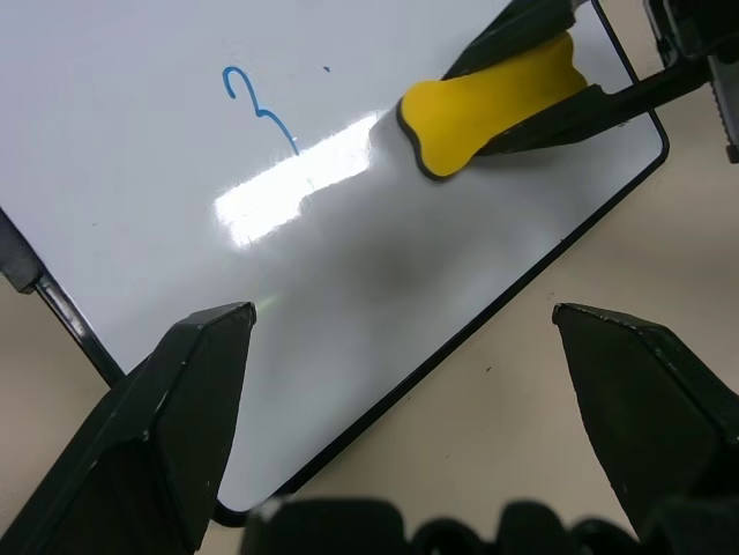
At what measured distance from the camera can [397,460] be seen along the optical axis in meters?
0.163

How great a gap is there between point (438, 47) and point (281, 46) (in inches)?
2.68

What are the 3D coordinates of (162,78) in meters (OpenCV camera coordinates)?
(-0.067, -0.066, 0.147)

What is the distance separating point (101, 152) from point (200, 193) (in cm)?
3.1

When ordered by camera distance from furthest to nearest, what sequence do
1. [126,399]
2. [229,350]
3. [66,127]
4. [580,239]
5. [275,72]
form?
1. [580,239]
2. [275,72]
3. [66,127]
4. [229,350]
5. [126,399]

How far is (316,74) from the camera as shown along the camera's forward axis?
0.168 metres

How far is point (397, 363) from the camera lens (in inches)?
6.66

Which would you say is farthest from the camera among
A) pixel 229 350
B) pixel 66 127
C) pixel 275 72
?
pixel 275 72

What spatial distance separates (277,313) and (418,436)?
68 millimetres

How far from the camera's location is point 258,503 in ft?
0.478

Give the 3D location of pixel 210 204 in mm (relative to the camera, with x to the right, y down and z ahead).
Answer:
(-52, -25, 149)

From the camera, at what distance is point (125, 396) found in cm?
6.3

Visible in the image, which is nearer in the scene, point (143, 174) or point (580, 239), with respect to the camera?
point (143, 174)

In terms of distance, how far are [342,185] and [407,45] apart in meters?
0.068

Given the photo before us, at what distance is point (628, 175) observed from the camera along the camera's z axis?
0.229 metres

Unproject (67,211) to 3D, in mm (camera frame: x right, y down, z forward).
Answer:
(-89, -21, 133)

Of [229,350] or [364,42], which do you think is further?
[364,42]

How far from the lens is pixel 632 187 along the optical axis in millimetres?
228

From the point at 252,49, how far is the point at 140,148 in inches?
2.10

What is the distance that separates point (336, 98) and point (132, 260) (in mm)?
92

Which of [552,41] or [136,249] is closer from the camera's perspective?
[136,249]

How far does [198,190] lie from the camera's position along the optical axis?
14.8 cm

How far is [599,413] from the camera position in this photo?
0.284ft
